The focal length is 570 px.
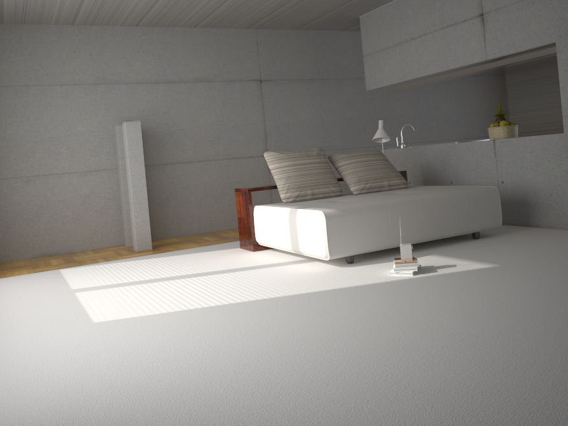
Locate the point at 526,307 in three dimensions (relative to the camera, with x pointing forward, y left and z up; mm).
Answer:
(3439, -1440, -557)

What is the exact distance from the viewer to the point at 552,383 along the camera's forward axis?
2381 millimetres

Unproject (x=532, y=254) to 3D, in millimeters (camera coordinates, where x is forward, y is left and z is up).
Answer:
(4912, -2124, -354)

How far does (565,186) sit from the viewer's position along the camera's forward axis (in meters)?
5.94

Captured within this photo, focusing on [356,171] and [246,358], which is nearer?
[246,358]

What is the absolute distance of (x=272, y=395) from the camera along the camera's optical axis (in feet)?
8.31

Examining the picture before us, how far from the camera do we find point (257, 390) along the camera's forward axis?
2.60 metres

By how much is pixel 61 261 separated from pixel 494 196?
517 centimetres

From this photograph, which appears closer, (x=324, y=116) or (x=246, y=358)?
(x=246, y=358)

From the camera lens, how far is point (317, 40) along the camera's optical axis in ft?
31.0

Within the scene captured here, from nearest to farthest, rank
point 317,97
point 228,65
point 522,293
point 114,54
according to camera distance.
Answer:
point 522,293
point 114,54
point 228,65
point 317,97

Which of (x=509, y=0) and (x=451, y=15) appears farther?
(x=451, y=15)

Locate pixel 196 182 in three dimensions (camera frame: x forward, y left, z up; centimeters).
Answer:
(862, 132, 47)

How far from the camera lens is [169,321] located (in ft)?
12.7

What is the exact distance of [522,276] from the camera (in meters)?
4.19

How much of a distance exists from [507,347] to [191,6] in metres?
6.07

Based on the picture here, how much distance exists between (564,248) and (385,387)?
3.27 m

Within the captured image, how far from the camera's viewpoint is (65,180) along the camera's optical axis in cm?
780

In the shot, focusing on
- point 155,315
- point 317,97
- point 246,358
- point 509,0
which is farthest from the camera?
point 317,97

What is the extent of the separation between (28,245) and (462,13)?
20.9ft

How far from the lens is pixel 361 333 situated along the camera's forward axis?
324cm

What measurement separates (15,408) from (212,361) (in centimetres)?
93

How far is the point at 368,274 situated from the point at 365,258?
72 cm
